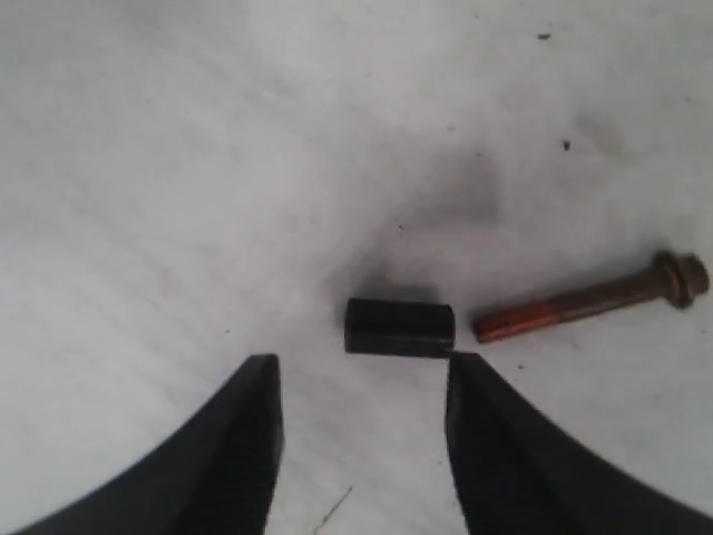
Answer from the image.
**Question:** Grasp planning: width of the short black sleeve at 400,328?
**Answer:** about 0.7 in

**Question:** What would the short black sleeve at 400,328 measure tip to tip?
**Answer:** about 1.4 in

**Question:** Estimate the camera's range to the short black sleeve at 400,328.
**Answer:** about 6.8 in

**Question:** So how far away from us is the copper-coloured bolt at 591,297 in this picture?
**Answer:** about 7.3 in

